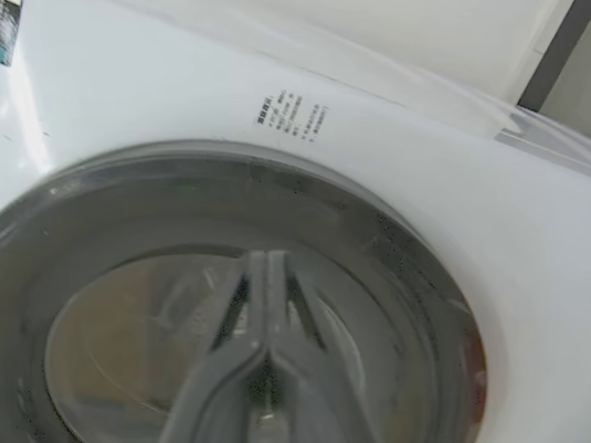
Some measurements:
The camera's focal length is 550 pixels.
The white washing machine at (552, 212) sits 45.4 centimetres from the camera.
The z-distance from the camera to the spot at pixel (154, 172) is 37.2 centimetres.
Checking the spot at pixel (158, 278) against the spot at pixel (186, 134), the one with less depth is the spot at pixel (186, 134).
